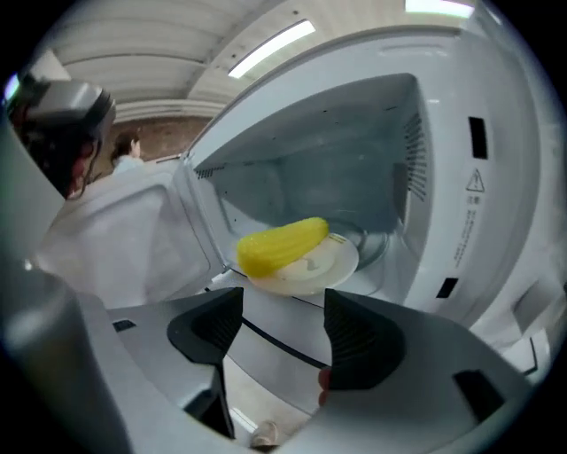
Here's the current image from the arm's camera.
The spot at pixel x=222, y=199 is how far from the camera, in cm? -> It's roughly 24.9 centimetres from the lens.
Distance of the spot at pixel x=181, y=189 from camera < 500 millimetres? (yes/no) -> yes
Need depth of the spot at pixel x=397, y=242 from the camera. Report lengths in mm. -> Around 175 millimetres.
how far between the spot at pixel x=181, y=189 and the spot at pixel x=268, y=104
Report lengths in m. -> Approximately 0.187 metres.
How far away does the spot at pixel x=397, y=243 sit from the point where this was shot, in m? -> Close to 0.174 metres.
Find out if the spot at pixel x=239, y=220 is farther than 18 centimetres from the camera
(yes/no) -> yes
